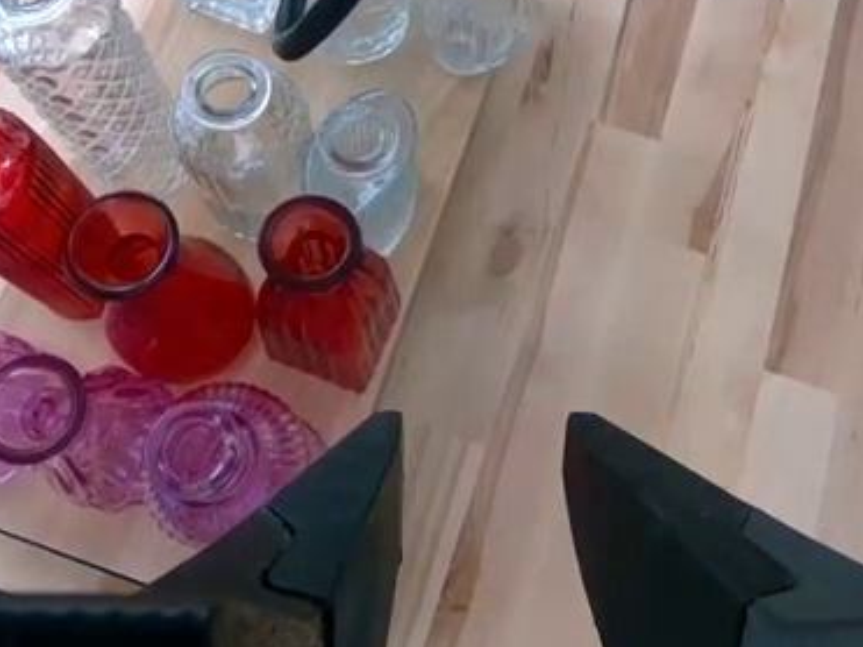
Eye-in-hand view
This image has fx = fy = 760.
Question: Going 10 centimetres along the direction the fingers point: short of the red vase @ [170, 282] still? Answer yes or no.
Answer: yes

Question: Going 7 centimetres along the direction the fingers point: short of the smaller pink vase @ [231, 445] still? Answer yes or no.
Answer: yes

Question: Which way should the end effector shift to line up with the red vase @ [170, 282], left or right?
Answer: left

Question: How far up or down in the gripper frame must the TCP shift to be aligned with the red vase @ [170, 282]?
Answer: 3.3 centimetres down

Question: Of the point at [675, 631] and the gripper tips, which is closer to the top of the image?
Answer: the gripper tips

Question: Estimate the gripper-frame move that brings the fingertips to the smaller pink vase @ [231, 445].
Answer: 7.3 centimetres to the left, 6.5 centimetres down, 11.5 centimetres forward

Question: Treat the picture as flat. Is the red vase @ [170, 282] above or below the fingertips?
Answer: above

